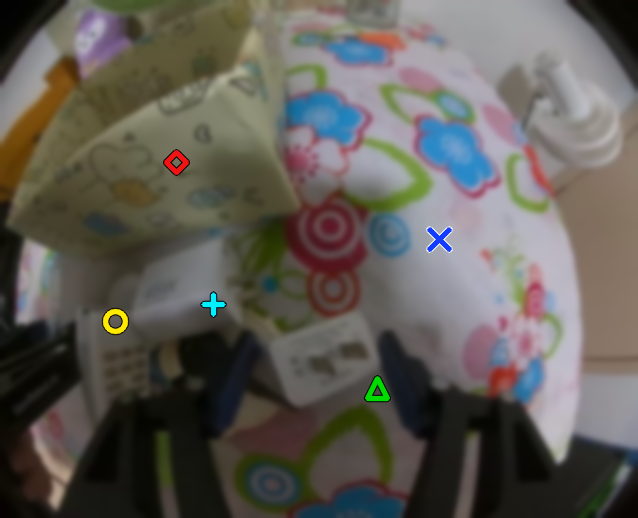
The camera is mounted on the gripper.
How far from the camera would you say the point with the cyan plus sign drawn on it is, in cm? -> Looking through the camera, the point with the cyan plus sign drawn on it is about 10.3 cm away.
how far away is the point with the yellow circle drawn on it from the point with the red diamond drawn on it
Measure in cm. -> A straight line from the point with the red diamond drawn on it to the point with the yellow circle drawn on it would be 7.9 cm long.
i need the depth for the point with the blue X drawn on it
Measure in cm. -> Looking through the camera, the point with the blue X drawn on it is about 14.4 cm away.
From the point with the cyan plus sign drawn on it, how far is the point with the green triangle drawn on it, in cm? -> The point with the cyan plus sign drawn on it and the point with the green triangle drawn on it sit about 10.0 cm from each other.
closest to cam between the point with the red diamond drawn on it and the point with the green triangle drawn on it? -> Measured from the camera, the closer of the point with the red diamond drawn on it and the point with the green triangle drawn on it is the point with the red diamond drawn on it.
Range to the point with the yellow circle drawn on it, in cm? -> The point with the yellow circle drawn on it sits 8.5 cm from the camera.
